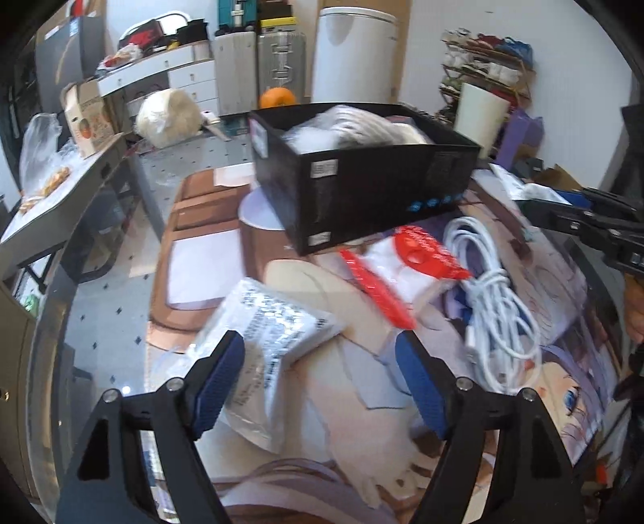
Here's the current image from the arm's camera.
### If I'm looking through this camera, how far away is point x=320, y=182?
Close to 5.1 inches.

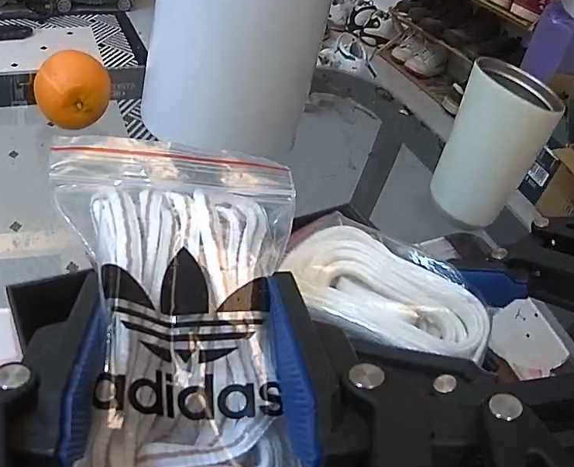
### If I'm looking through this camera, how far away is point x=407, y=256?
Close to 7.7 inches.

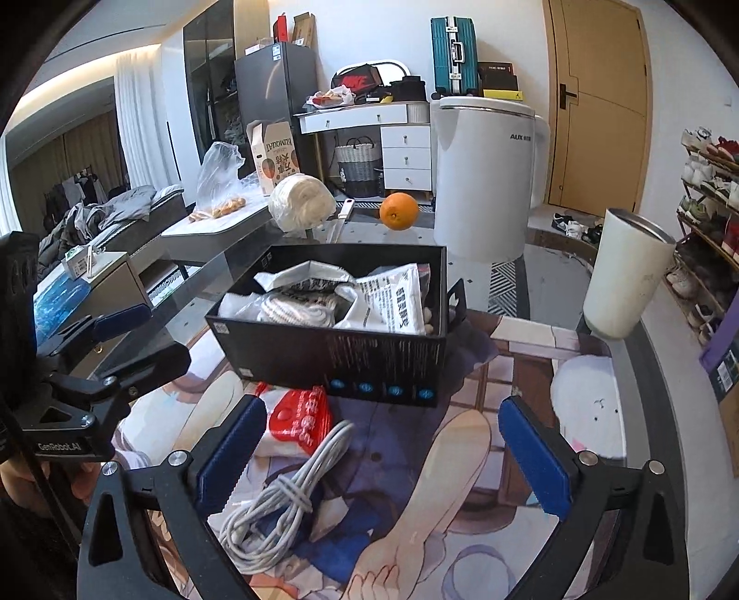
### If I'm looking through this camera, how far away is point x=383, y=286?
Close to 8.8 inches.

